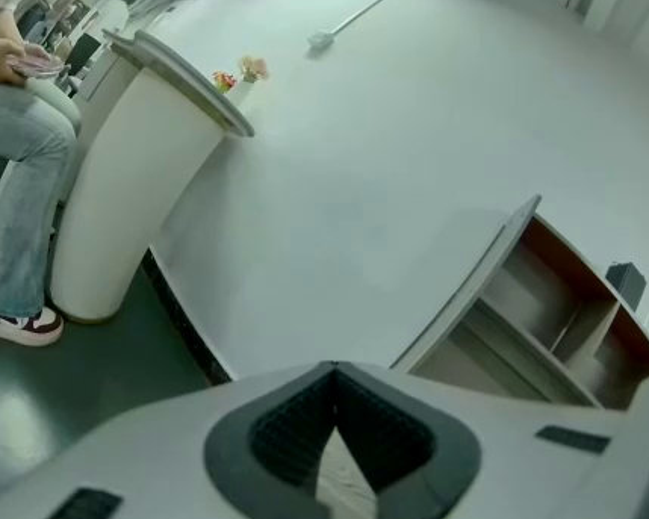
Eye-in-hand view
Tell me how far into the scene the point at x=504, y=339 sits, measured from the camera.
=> The point at x=504, y=339 has a depth from the camera of 45.1 cm.
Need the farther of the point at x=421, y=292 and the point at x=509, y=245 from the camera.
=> Given the point at x=421, y=292 and the point at x=509, y=245, the farther one from the lens is the point at x=421, y=292.
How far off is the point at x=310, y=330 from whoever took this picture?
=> From the lens, the point at x=310, y=330 is about 63.5 cm away.
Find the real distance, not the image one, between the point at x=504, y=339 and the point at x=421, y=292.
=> Measured point to point, the point at x=504, y=339 and the point at x=421, y=292 are 24.4 cm apart.
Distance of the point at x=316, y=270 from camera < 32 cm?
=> no
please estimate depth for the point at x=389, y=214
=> The depth of the point at x=389, y=214 is 60.9 cm.
